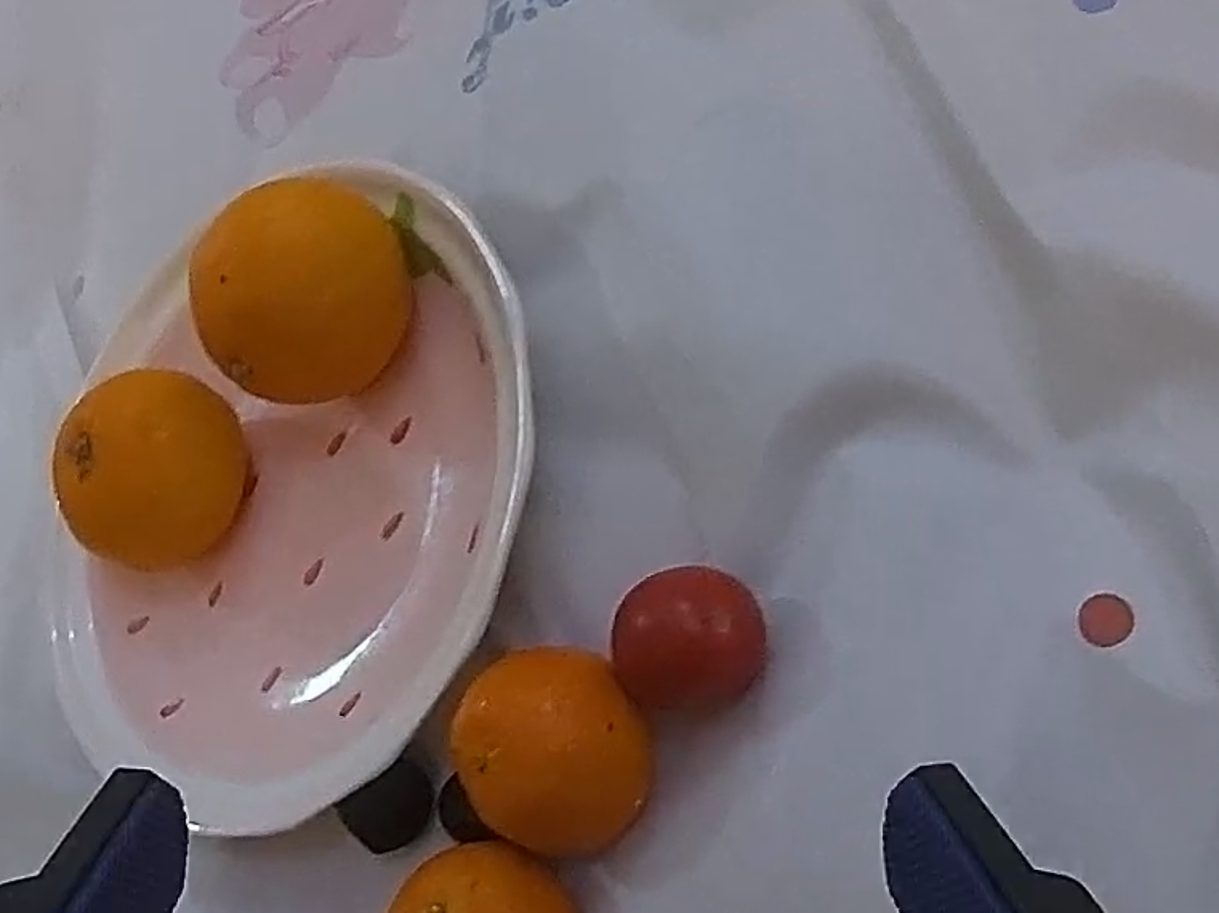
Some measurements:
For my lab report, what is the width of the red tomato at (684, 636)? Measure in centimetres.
Something like 3.0 cm.
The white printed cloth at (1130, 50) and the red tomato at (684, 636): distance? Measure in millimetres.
It comes to 155 mm.
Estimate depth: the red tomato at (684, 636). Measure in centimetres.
It's roughly 18.4 cm from the lens.
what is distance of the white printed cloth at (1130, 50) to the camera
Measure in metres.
Looks like 0.161 m.
